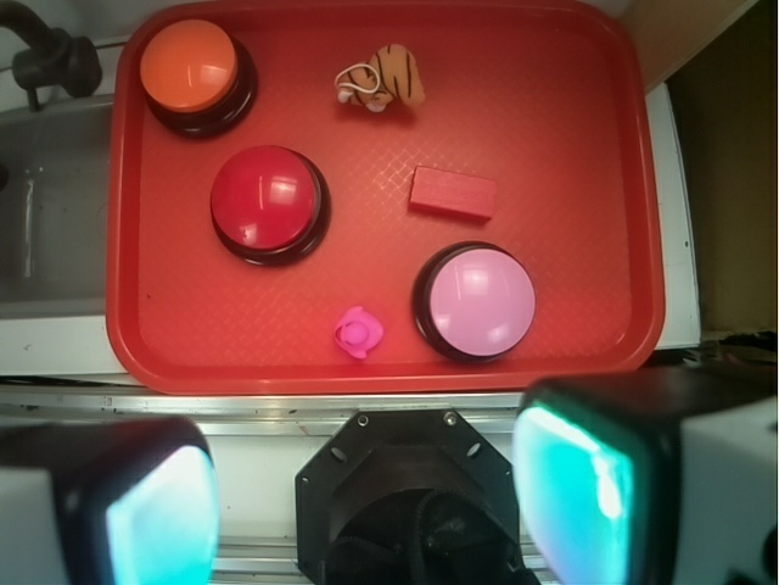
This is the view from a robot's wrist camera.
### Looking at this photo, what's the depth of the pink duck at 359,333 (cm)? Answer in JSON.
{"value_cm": 28}

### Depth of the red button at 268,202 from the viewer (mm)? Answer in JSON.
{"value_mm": 263}

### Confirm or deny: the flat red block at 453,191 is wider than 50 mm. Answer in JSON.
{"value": false}

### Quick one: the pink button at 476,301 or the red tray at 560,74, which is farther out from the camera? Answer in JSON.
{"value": "red tray"}

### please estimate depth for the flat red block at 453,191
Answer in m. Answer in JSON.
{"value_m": 0.28}

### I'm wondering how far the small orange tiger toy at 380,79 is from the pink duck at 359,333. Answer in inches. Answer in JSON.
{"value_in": 7}

